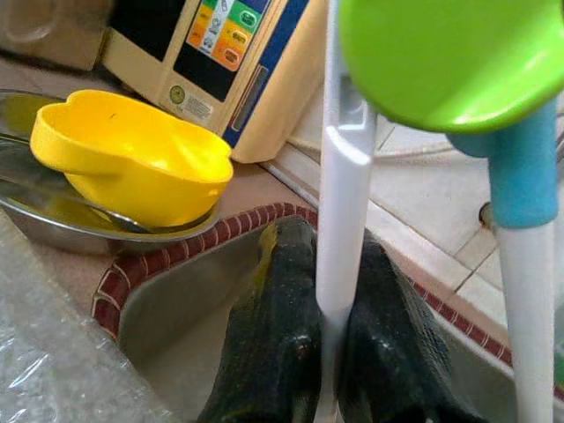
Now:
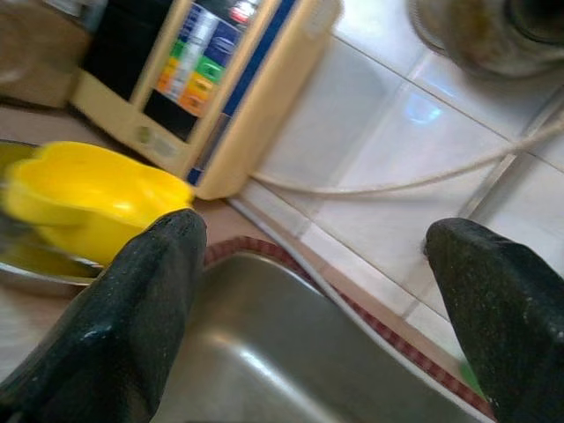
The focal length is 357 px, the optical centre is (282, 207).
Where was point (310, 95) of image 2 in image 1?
hidden
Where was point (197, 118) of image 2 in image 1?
[233, 73]
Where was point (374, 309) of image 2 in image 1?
[425, 281]
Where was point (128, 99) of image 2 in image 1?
[160, 57]
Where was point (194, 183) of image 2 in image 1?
[231, 143]
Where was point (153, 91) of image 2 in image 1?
[185, 45]
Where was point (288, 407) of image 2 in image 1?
hidden
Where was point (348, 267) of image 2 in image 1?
[394, 237]
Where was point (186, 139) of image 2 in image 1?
[221, 97]
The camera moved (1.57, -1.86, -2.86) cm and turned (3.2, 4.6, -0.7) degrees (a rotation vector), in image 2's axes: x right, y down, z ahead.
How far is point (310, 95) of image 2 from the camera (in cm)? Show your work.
Same point in image 1: hidden, so can't triangulate
Depth by eye ≈ 52.0 cm
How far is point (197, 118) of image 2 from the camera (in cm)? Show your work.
Same point in image 1: (233, 73)
Lens distortion: small
Corrected for the turn = (233, 73) rotated by (-3.2, -4.6, 0.7) degrees = (206, 93)
Shift in y = 93 − 118 = -25 px
Pixels from centre = 93 − 207 = -114 px
Depth = (focal length × move down − pixels from centre × move ahead) / shift = (357 × (-1.86) − (-114) × (-2.86)) / (-25) = (-664.02 − 326.04) / (-25) = -990.06 / (-25) = 39.6 cm
